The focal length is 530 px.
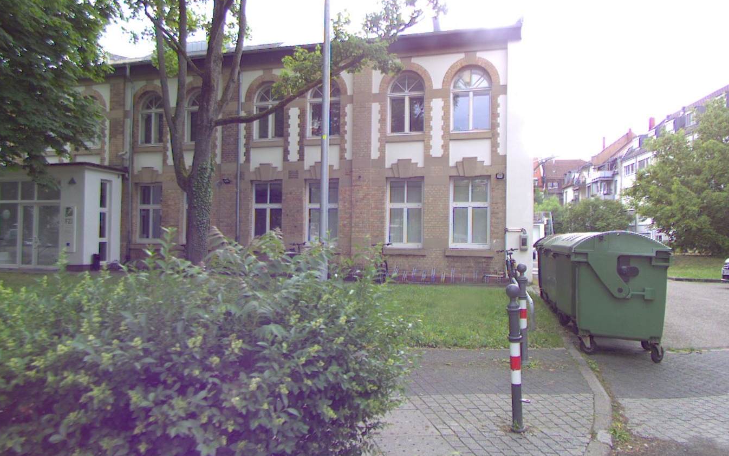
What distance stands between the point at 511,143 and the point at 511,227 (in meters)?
2.52

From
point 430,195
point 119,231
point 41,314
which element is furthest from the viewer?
point 119,231

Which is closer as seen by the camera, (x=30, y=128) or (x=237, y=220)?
(x=30, y=128)

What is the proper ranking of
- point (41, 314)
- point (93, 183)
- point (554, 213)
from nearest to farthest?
point (41, 314) < point (93, 183) < point (554, 213)

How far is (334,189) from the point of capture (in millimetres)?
18698

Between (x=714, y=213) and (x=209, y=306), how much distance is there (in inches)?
1111

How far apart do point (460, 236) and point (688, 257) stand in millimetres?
15171

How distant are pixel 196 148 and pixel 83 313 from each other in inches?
263

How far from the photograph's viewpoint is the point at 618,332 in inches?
255

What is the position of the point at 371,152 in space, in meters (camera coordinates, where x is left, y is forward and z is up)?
(-0.22, 18.11, 2.46)

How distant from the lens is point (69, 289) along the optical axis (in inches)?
383

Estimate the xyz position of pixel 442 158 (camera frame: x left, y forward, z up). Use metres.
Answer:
(-2.49, 17.58, 2.16)

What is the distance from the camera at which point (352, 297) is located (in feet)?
31.6

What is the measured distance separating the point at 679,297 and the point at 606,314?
7.06 m

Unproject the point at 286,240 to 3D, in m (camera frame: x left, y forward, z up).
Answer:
(2.77, 18.73, -0.42)

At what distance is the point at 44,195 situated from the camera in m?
21.2

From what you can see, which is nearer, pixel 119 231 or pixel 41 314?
pixel 41 314

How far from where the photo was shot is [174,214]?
19.8 metres

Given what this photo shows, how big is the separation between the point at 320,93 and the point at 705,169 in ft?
89.3

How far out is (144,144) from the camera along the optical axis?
20.1m

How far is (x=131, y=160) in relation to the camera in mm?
20295

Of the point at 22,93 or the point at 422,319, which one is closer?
the point at 422,319

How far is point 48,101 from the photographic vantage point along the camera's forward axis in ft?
44.4
